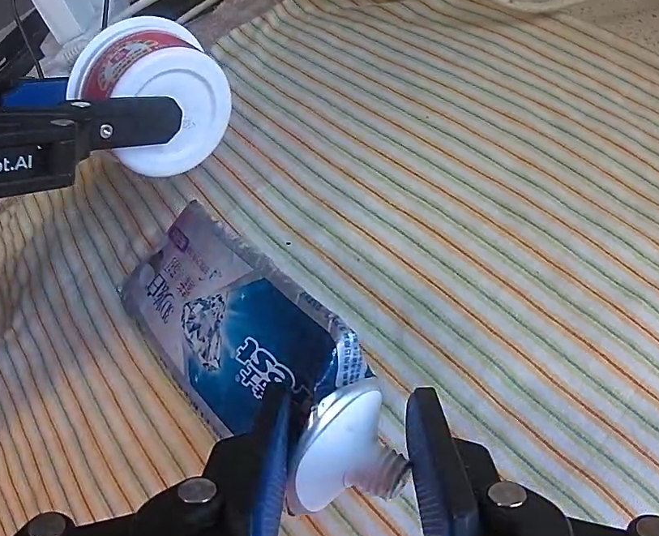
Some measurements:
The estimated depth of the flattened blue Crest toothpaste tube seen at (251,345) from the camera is 13 centimetres.
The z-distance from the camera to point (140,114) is 17 centimetres.
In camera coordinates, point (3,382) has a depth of 20 centimetres.
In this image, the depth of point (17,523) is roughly 16 centimetres.
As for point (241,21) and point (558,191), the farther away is point (241,21).
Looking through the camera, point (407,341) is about 17 centimetres away.
